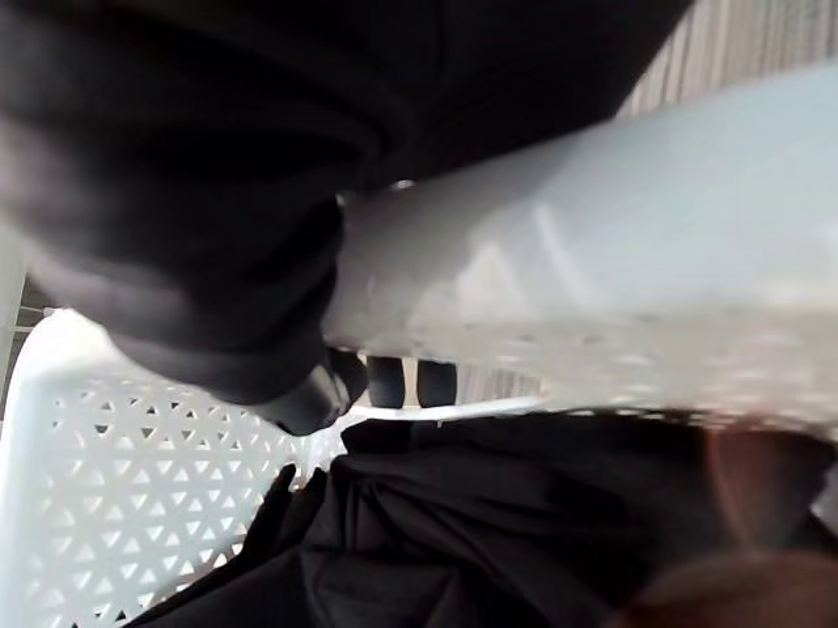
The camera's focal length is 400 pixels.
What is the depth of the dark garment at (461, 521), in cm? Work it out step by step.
Physical size ≈ 24.7 cm
Edges: (254, 521), (816, 521)
Size in pixels = 816 − 254 = 562 px
Distance = focal length × physical size / size in pixels = 400 × 24.7 / 562 = 17.6 cm
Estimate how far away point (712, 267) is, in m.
0.05
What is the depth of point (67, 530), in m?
0.16
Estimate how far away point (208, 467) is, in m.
0.20
